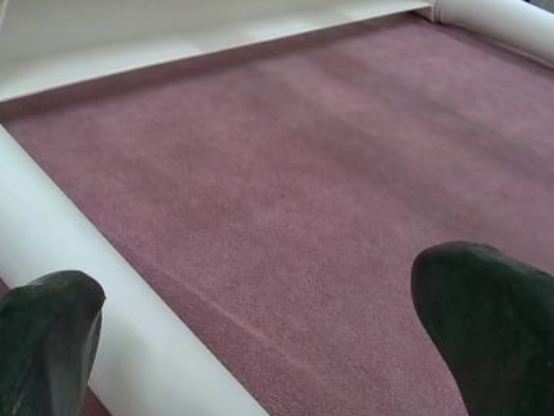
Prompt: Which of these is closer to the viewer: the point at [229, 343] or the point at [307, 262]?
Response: the point at [229, 343]

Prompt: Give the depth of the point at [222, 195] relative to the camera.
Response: about 11.5 in

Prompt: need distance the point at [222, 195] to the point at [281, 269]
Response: about 2.4 in

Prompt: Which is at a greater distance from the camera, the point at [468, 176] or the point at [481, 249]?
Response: the point at [468, 176]

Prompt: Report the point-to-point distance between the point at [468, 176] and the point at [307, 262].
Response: about 6.7 in

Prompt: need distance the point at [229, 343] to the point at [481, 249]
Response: about 5.4 in

